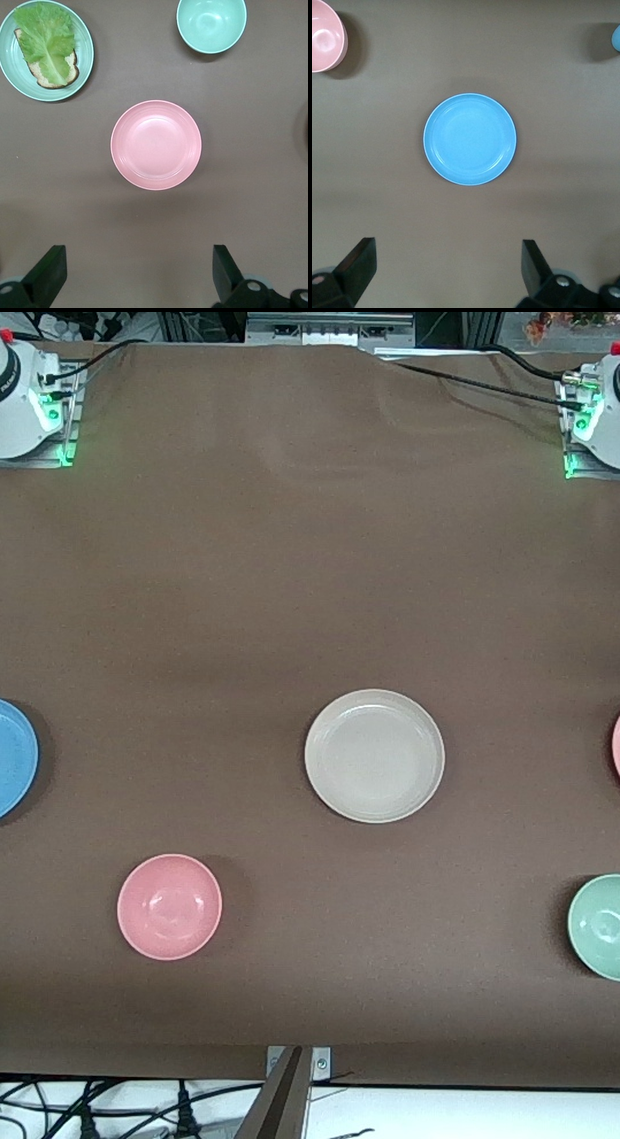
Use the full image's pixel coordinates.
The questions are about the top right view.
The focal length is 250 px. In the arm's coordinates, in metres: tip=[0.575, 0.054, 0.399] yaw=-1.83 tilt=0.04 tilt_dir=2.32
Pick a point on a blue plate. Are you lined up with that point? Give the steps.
Blue plate: pixel (471, 139)
Where the gripper would land: (465, 154)
Gap right in the image ≈ 0.013 m
Gap up in the image ≈ 0.033 m
Image right, in the arm's axes = (cos(yaw), sin(yaw)) = (cos(-1.83), sin(-1.83)) = (-0.256, -0.967)
Image up, in the arm's axes = (-sin(yaw), cos(yaw)) = (0.967, -0.256)
Move = gap right × image right + gap up × image up = 0.013 × (-0.256, -0.967) + 0.033 × (0.967, -0.256) = (0.029, -0.021) m
Goal = tip + move = (0.575, 0.054) + (0.029, -0.021) = (0.604, 0.033) m
Distance to move = √(0.029² + (-0.021)²) = 0.036 m
Lined up (within 0.02 m)? 0.036 ≥ 0.02, so no
